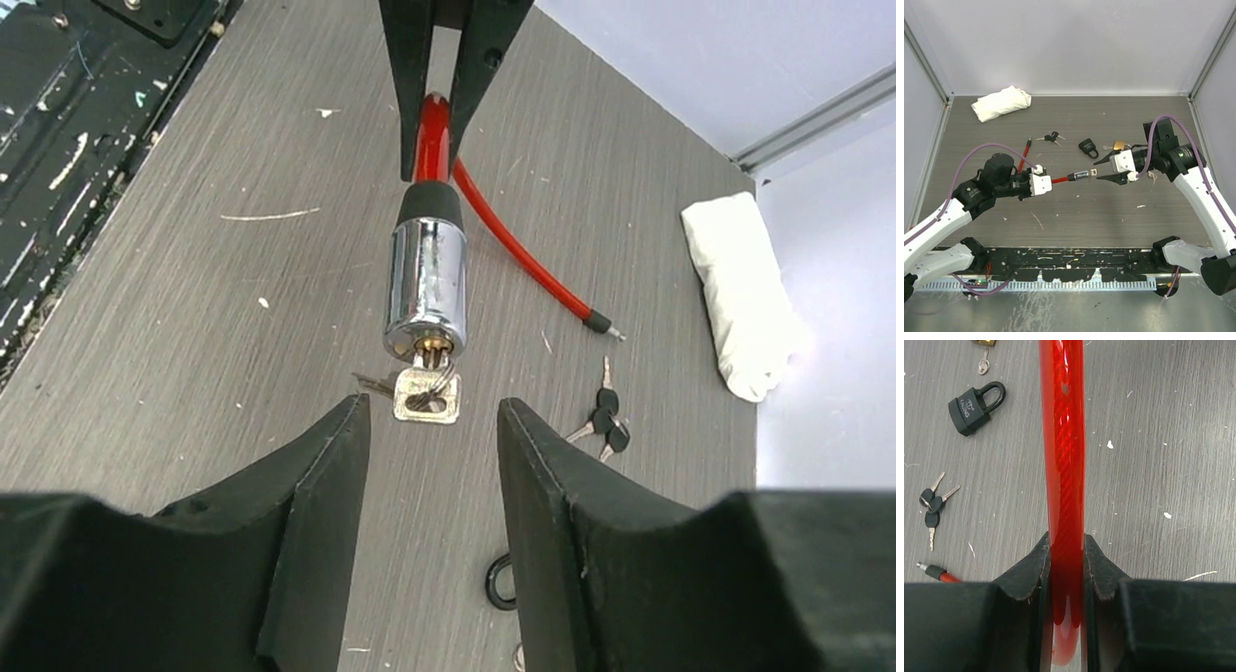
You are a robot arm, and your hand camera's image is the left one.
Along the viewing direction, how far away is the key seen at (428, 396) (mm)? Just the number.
149
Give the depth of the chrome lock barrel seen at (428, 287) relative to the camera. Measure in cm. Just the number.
15.8
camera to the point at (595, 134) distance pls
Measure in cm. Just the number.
66.7
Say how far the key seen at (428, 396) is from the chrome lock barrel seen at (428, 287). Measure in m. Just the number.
0.032
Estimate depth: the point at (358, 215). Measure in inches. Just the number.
18.7
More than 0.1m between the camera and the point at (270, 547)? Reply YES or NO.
NO.
